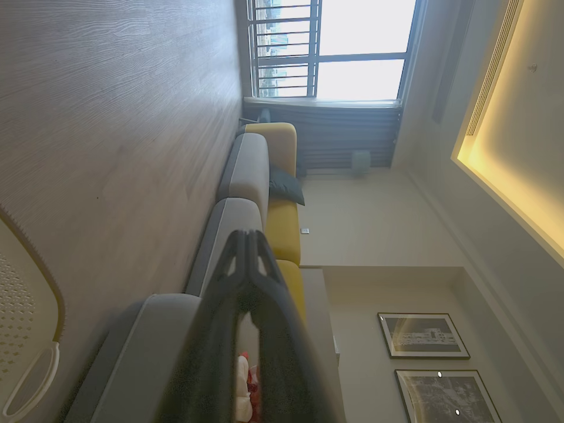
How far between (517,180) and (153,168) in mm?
3198

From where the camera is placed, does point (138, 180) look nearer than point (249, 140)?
Yes

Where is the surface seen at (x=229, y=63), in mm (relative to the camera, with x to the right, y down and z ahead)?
(-514, -1441, 2694)

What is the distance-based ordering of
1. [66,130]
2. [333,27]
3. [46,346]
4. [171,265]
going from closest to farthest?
1. [46,346]
2. [66,130]
3. [171,265]
4. [333,27]

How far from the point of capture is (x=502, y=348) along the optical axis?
7.227ft

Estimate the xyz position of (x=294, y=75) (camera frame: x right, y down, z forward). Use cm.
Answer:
(15.5, -186.0, 386.9)

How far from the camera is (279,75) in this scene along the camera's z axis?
3.828 m

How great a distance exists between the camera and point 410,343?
2301mm

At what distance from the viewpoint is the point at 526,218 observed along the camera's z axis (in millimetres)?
2521

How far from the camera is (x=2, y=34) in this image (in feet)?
1.447

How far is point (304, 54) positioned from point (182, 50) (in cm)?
277.2

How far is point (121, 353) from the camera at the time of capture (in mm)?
644

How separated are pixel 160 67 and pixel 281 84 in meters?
3.063

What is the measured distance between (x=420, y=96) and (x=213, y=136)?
301.9 cm

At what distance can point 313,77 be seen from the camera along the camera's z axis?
3932 mm

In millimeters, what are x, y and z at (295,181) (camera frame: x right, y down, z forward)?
(140, -336, 3167)

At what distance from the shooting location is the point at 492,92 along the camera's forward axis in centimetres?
310.0

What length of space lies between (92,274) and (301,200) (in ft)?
7.832

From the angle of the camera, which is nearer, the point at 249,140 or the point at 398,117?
the point at 249,140

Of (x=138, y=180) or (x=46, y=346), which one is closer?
(x=46, y=346)

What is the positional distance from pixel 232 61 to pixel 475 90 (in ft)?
8.365

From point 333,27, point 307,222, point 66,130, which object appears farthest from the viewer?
point 333,27

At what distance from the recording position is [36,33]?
1.688 ft
